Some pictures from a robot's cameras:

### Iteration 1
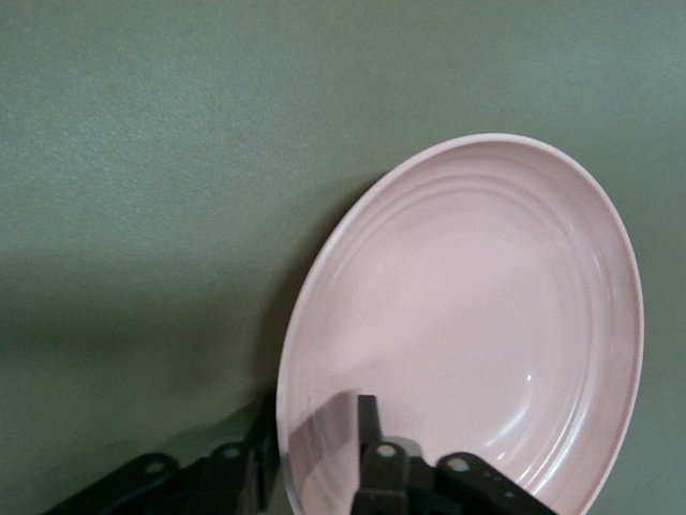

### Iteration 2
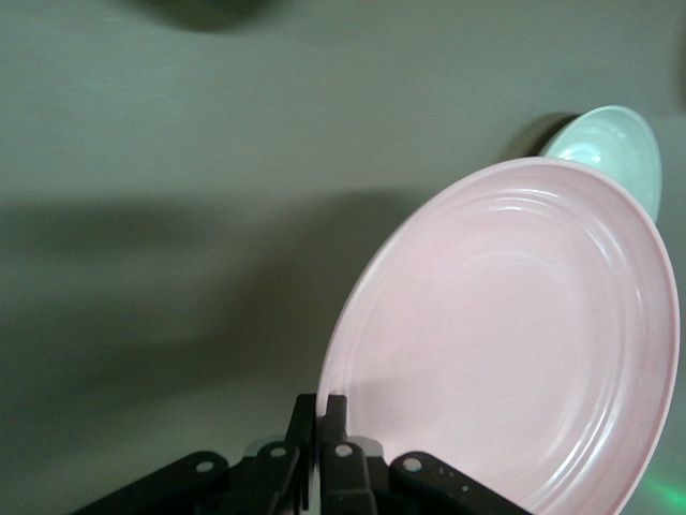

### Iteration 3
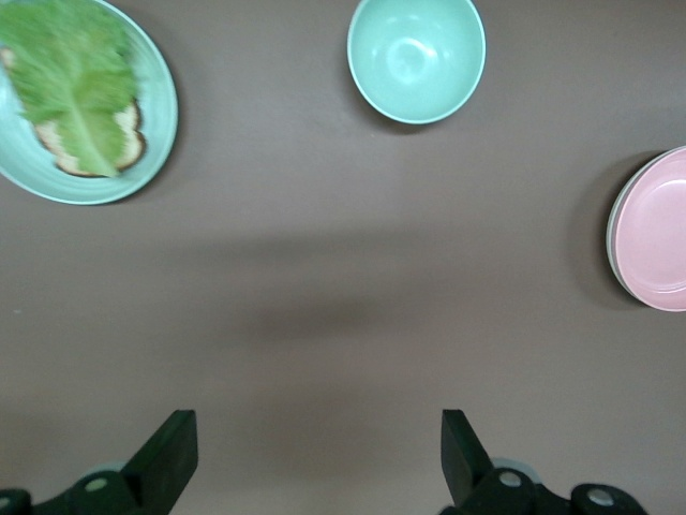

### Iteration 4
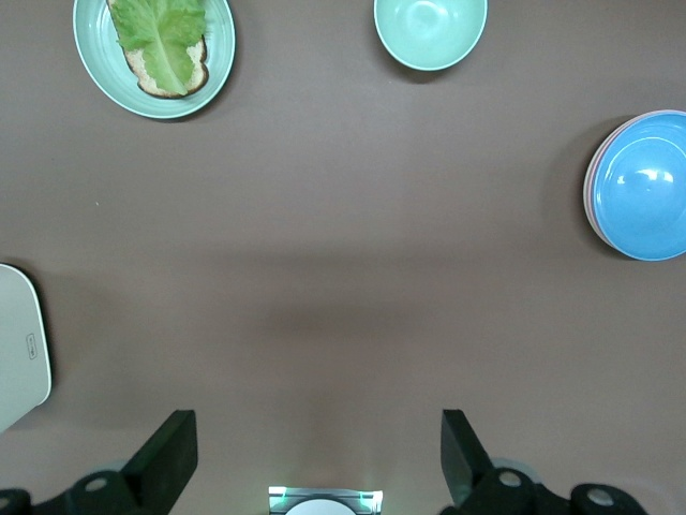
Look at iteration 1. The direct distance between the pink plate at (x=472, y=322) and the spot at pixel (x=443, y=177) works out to 68 mm.
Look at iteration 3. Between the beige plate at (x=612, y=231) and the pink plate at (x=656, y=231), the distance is 69 mm.
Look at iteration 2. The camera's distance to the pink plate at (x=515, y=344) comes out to 204 mm.
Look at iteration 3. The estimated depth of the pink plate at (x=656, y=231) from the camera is 504 mm.
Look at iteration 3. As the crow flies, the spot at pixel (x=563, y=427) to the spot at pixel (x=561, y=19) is 504 mm.
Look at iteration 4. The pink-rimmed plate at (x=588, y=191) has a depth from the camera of 571 mm.
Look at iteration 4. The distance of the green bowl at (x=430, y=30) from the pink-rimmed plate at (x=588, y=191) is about 306 mm.
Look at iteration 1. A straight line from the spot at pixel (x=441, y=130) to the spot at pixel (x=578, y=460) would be 180 mm long.
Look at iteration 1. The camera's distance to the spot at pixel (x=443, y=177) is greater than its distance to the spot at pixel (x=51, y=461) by 48 mm.
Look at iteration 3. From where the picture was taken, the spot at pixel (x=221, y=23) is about 422 mm away.
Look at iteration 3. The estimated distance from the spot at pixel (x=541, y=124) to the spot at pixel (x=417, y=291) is 238 mm.
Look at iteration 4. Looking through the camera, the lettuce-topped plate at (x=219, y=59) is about 538 mm away.
